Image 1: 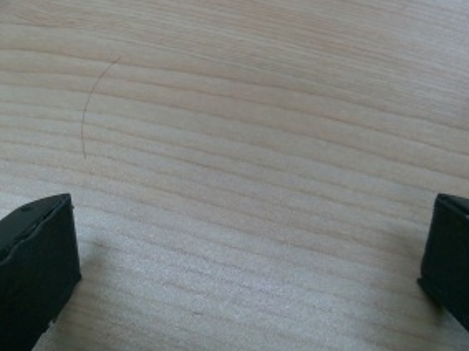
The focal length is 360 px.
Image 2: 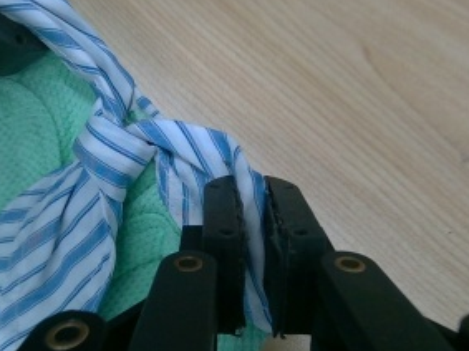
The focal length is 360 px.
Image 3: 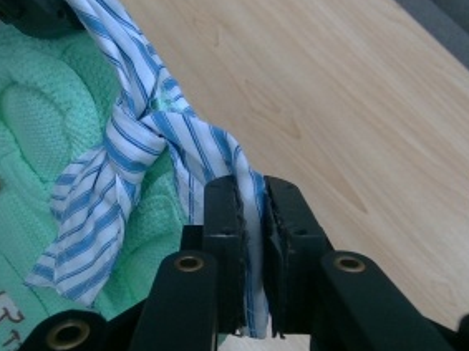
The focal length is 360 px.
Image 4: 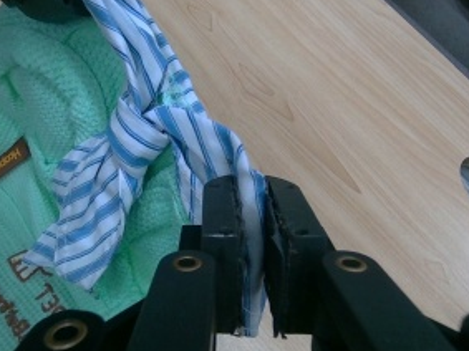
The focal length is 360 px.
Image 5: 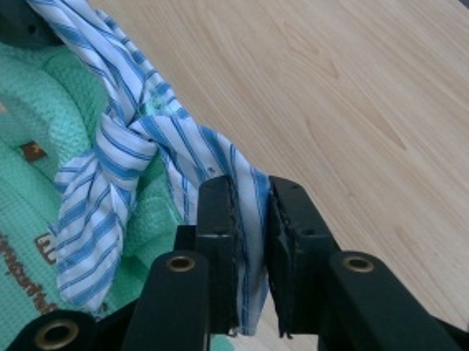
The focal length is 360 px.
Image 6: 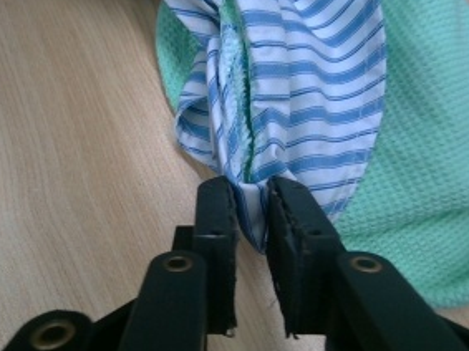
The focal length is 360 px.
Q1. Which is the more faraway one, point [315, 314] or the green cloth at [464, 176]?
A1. the green cloth at [464, 176]

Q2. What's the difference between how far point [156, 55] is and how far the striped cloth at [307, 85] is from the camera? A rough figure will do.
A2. around 0.04 m

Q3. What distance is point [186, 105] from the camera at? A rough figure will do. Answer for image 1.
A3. around 0.12 m

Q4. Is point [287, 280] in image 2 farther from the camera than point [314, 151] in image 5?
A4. no

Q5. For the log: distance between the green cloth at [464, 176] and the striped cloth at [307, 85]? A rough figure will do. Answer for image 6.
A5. around 0.06 m

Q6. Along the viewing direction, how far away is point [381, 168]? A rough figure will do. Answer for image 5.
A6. around 0.25 m

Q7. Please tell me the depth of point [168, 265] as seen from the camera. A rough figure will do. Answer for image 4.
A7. around 0.07 m

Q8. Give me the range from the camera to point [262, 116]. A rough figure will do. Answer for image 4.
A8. around 0.26 m

